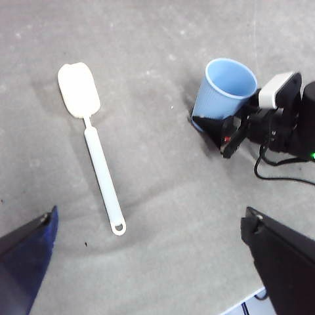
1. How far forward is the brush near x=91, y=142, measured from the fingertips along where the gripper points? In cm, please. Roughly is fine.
31 cm along the approach axis.
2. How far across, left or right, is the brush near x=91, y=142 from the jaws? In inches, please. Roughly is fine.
4 in left.
